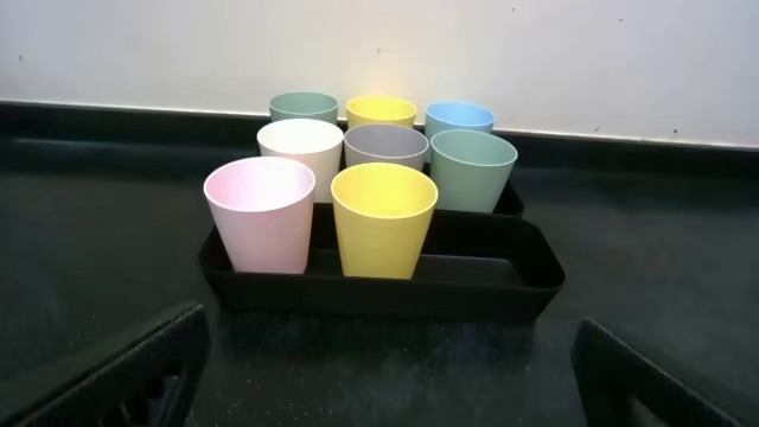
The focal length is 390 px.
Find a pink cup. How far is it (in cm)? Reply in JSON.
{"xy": [259, 187], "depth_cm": 29.7}
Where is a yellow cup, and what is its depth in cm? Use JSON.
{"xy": [383, 191], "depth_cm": 30.7}
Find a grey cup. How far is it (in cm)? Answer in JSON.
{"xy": [377, 142], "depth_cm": 38.6}
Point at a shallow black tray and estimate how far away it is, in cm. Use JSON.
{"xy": [489, 274], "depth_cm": 33.7}
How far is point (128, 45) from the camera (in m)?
0.465
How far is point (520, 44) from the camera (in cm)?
45.2
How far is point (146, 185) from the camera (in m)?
0.432
